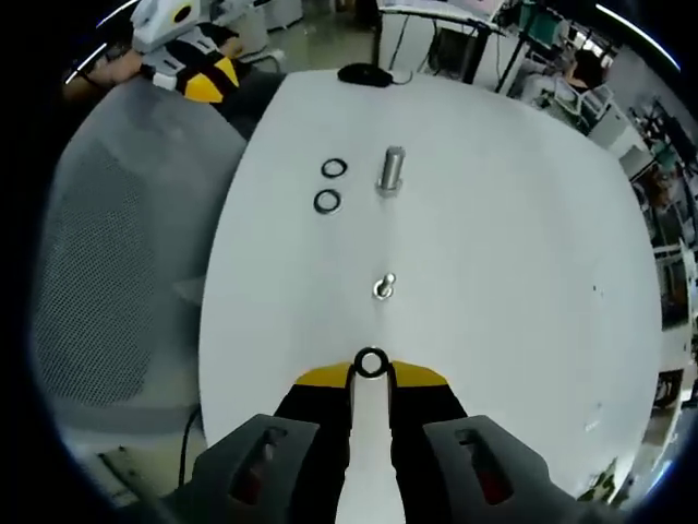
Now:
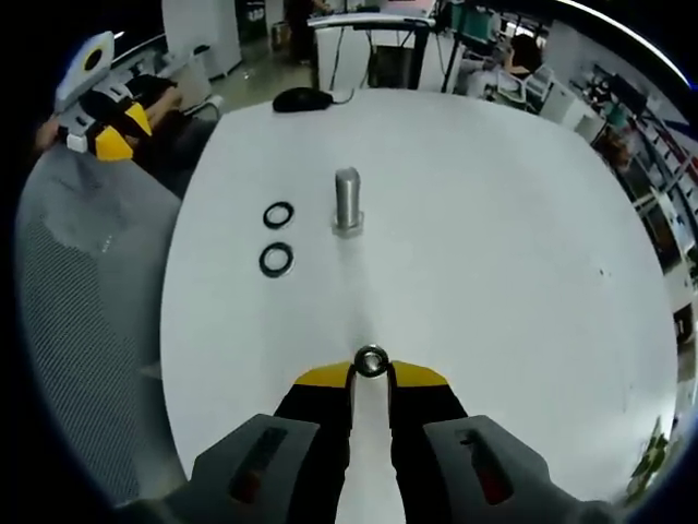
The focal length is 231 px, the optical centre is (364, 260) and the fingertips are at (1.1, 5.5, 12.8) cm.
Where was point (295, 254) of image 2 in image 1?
[342, 201]
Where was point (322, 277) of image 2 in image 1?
[361, 222]
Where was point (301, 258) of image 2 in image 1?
[347, 205]
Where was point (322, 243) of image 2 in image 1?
[365, 197]
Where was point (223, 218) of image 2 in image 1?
[285, 163]
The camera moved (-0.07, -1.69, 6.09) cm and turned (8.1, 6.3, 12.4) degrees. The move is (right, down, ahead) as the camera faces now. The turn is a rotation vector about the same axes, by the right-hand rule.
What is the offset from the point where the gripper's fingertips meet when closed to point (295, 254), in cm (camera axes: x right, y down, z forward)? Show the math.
Same point in image 1: (342, 201)
Lens distortion: too large to triangulate
Depth ≈ 21.0 cm
Right of the camera ≈ -6.5 cm
Down from the camera ≈ -0.6 cm
From the fingertips = (right, down, depth) − fingertips = (-6.5, -0.6, 21.0) − (1.1, 5.5, 12.8) = (-7.6, -6.1, 8.2) cm
Between the fingers? no
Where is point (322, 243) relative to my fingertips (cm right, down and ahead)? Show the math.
Same point in image 1: (365, 197)
Lens distortion: small
With the camera's turn undone = (365, 197) rotated by (-8.1, -6.3, -12.4) degrees = (330, 234)
Shift in y = 234 − 243 = -9 px, too small to triangulate
Depth ≈ 21.6 cm
Right of the camera = (x − centre x) × depth ÷ focal length = (322 − 364) × 21.6 ÷ 231 = -3.9 cm
Down from the camera = (y − centre y) × depth ÷ focal length = (243 − 260) × 21.6 ÷ 231 = -1.6 cm
From the fingertips = (right, down, depth) − fingertips = (-3.9, -1.6, 21.6) − (1.1, 5.5, 12.8) = (-5.0, -7.1, 8.8) cm
Between the fingers? no
